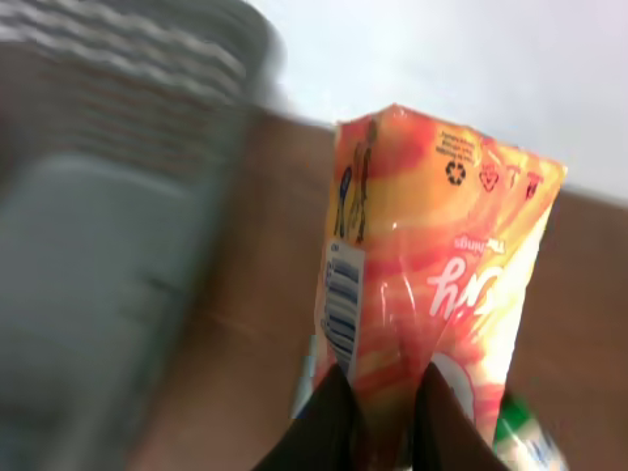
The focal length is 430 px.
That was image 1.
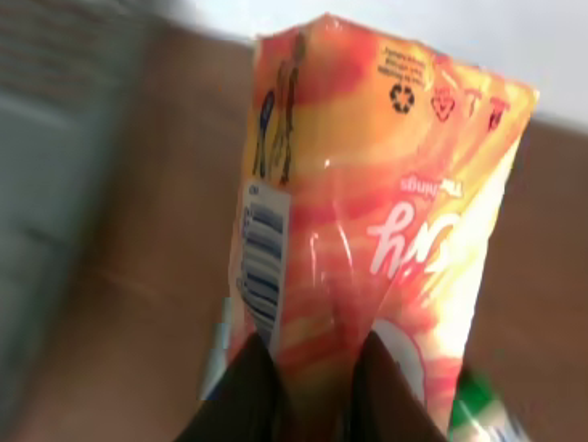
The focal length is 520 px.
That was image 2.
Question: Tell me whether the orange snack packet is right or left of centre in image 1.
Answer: right

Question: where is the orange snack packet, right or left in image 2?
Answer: right

